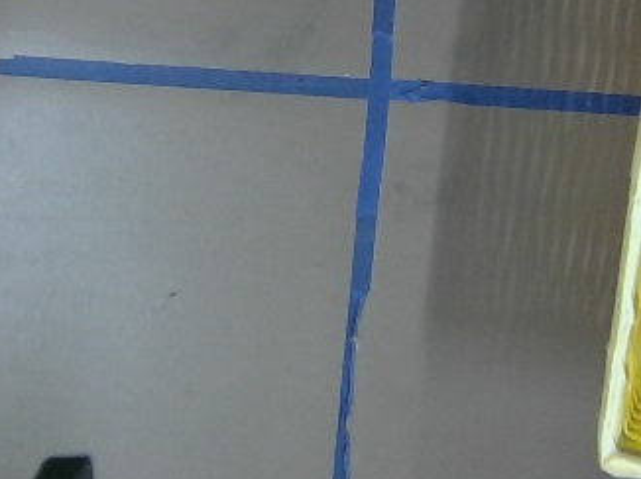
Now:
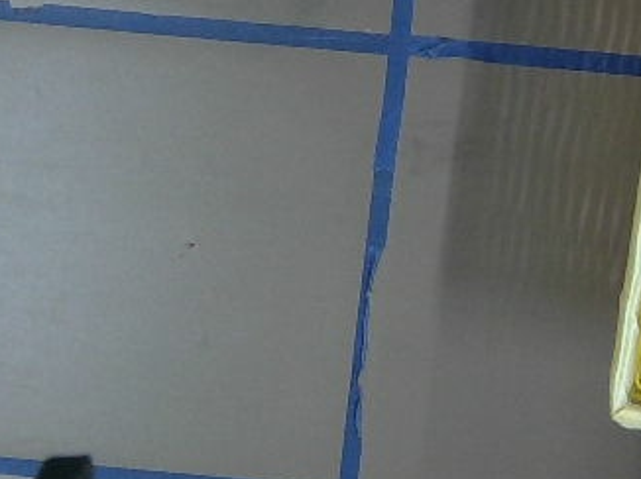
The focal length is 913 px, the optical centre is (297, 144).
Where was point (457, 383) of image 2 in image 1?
[445, 426]
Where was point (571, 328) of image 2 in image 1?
[559, 368]
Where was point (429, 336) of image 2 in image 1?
[416, 380]
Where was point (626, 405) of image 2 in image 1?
[614, 454]
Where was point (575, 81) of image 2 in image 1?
[558, 121]
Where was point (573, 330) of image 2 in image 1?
[561, 370]
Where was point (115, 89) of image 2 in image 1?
[90, 140]
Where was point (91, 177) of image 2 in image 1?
[69, 229]
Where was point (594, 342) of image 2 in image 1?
[583, 381]
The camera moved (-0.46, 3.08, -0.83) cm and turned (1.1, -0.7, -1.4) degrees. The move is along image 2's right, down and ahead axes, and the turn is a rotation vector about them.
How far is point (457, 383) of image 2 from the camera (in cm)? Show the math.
In image 1: (445, 426)
Lens distortion: small
With the camera's turn undone = (445, 426) rotated by (-1.1, 0.7, 1.4) degrees = (450, 450)
Shift in y = 450 - 383 = 67 px
Pixels from centre = 450 - 144 = 306 px
Depth = (focal length * move down - pixels from centre * move ahead) / shift = (913 * 3.08 - 306 * (-0.83)) / 67 = (2812.04 - (-253.98)) / 67 = 3066.02 / 67 = 45.8 cm
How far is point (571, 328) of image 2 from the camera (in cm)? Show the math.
In image 1: (559, 368)
Lens distortion: small
With the camera's turn undone = (559, 368) rotated by (-1.1, 0.7, 1.4) degrees = (567, 394)
Shift in y = 394 - 328 = 66 px
Pixels from centre = 394 - 144 = 250 px
Depth = (focal length * move down - pixels from centre * move ahead) / shift = (913 * 3.08 - 250 * (-0.83)) / 66 = (2812.04 - (-207.5)) / 66 = 3019.54 / 66 = 45.8 cm
